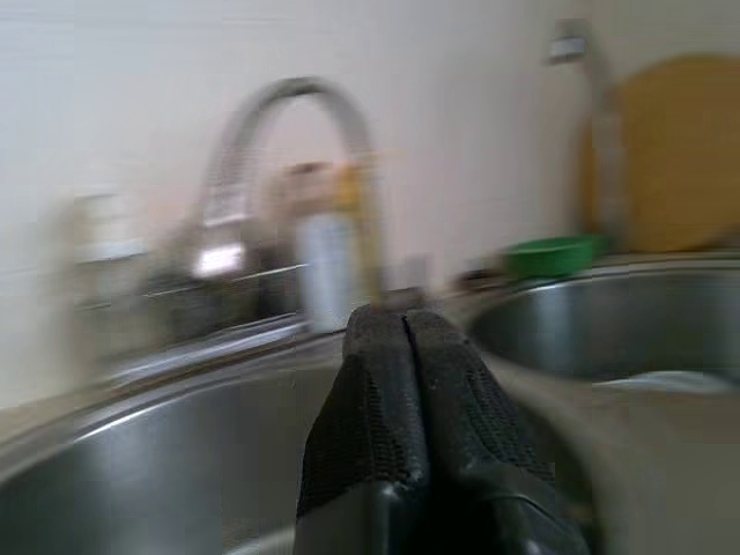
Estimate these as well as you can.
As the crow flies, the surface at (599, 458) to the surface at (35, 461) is 35.3 cm.
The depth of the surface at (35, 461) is 31.8 cm.
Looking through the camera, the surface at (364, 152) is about 57.1 cm away.
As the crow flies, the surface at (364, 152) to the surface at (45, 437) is 42.2 cm.
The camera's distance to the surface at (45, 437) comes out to 34.4 cm.
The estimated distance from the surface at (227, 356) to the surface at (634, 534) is 35.8 cm.
